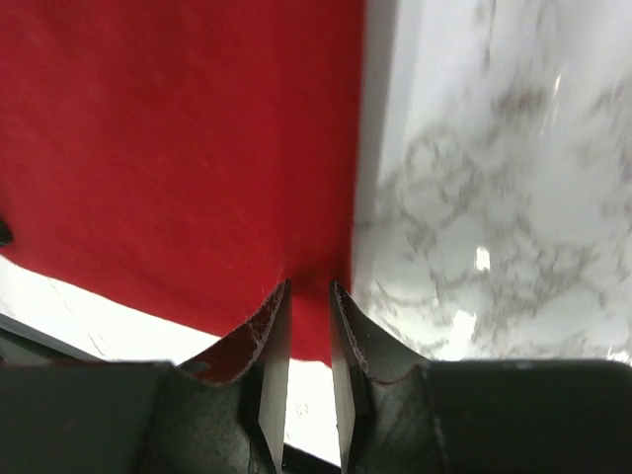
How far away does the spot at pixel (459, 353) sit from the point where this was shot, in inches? Approximately 6.3 inches.
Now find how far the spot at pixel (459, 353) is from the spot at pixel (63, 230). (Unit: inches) Straight line: 8.7 inches.
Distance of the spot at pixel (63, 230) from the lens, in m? It's about 0.221 meters away.
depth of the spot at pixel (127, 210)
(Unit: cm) Approximately 19.2 centimeters.
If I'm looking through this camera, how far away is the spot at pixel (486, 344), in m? Its depth is about 0.152 meters.
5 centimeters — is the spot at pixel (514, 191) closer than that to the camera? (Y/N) N
